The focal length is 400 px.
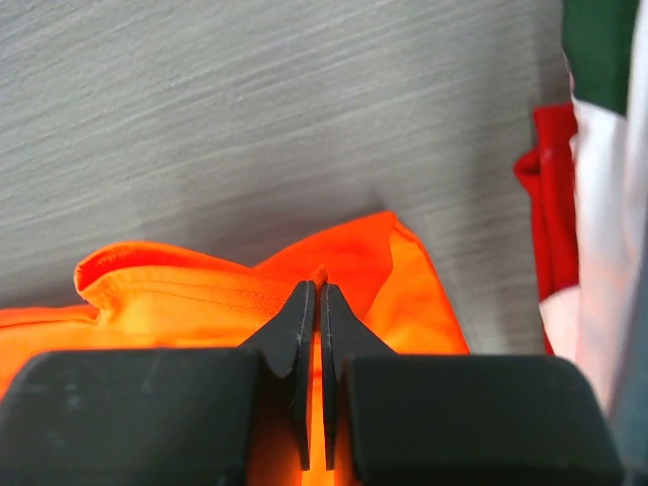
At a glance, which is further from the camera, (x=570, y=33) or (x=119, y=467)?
(x=570, y=33)

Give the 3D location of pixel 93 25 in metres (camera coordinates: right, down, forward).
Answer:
(-0.170, -0.159, 0.287)

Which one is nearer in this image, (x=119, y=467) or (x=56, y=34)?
(x=119, y=467)

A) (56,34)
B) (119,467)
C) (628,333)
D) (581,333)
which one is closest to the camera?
(119,467)

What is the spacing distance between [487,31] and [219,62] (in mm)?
172

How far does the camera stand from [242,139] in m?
0.272

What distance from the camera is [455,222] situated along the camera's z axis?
24.7 centimetres

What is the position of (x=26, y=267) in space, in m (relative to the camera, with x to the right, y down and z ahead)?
(-0.250, 0.021, 0.328)

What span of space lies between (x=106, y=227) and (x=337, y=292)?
0.249 m

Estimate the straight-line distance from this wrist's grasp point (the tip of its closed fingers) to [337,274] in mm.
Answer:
70

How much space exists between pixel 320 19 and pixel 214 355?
265 millimetres

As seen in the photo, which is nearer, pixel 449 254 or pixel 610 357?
pixel 610 357

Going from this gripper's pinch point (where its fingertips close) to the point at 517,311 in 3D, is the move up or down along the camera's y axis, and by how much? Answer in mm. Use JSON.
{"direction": "down", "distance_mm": 25}

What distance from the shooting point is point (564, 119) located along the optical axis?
0.664ft

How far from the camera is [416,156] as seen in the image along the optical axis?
0.247 metres

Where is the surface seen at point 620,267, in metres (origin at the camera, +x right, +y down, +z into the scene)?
(0.102, 0.009, 0.136)

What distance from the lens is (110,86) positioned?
290 millimetres

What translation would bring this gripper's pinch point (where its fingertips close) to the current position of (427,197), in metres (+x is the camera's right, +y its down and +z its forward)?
(0.067, -0.046, 0.099)

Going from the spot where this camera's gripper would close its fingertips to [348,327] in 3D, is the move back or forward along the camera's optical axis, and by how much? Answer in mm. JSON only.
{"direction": "back", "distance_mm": 52}

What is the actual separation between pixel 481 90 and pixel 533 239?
0.309ft

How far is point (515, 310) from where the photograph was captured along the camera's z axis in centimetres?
24.5

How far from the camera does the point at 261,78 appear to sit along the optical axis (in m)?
0.264

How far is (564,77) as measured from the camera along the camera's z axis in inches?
8.83

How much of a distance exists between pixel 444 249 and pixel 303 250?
9.0 cm

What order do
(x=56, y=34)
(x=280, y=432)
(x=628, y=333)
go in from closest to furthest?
1. (x=280, y=432)
2. (x=628, y=333)
3. (x=56, y=34)

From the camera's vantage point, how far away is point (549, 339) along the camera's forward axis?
21.9 cm

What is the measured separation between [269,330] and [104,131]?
273 mm
